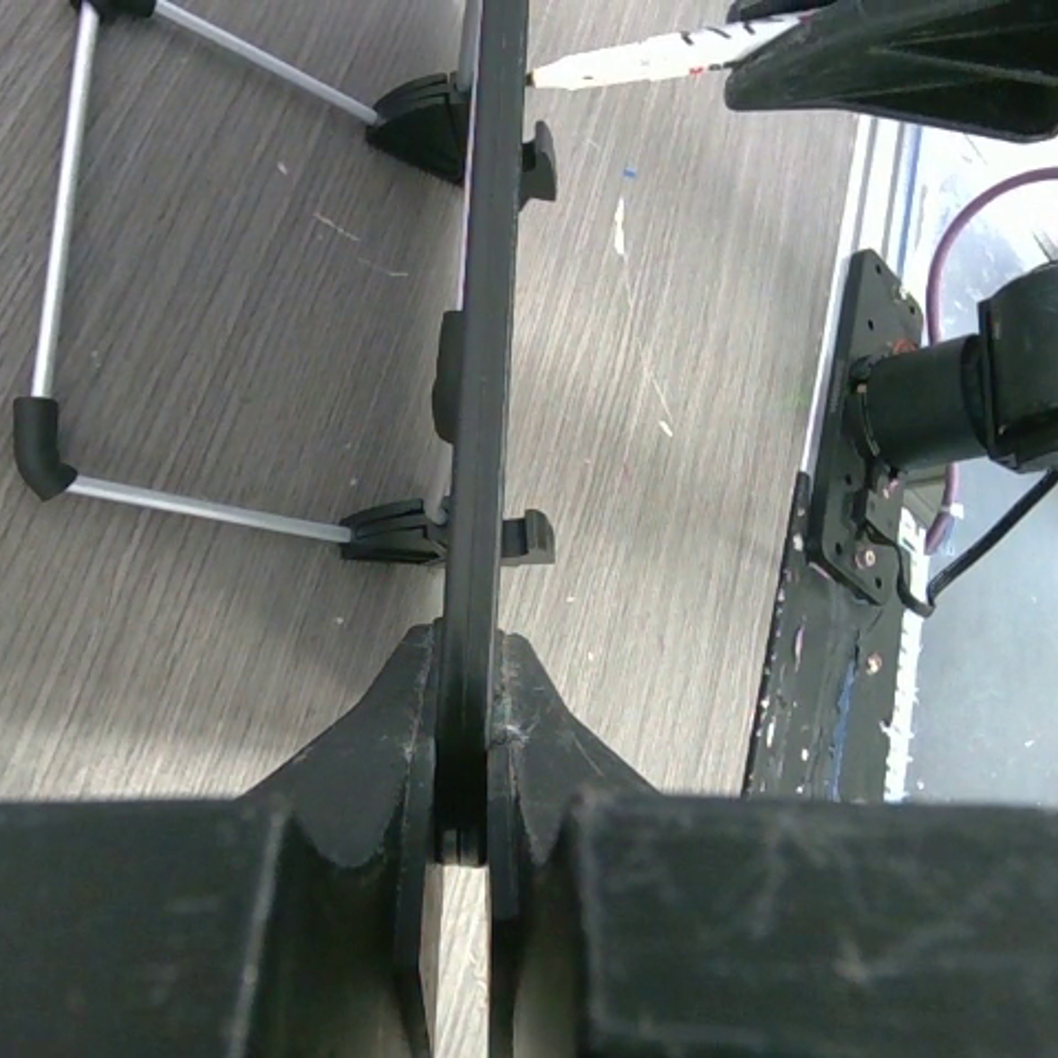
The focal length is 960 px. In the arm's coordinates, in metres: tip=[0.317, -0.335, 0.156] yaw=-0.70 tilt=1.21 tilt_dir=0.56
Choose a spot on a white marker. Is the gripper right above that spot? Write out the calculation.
White marker: at (666, 56)
Where the gripper would land: (148, 694)
Offset right in the image ≈ 0.071 m
Offset up in the image ≈ 0.151 m
Image right, in the arm's axes = (cos(yaw), sin(yaw)) = (cos(-0.70), sin(-0.70)) = (0.765, -0.644)
Image up, in the arm's axes = (-sin(yaw), cos(yaw)) = (0.644, 0.765)
Move = offset right · image right + offset up · image up = 0.071 · (0.765, -0.644) + 0.151 · (0.644, 0.765) = (0.152, 0.070) m
New position = tip + move = (0.317, -0.335) + (0.152, 0.070) = (0.469, -0.265) m
Length of the move = √(0.152² + 0.070²) = 0.167 m
Lined up (within 0.02 m)? 0.167 ≥ 0.02, so no
